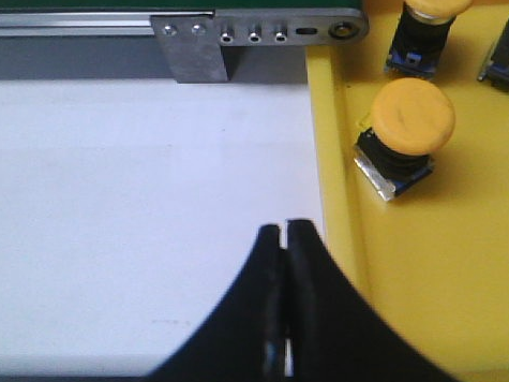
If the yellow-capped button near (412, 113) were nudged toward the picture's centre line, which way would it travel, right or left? left
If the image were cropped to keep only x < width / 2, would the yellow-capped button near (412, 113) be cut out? yes
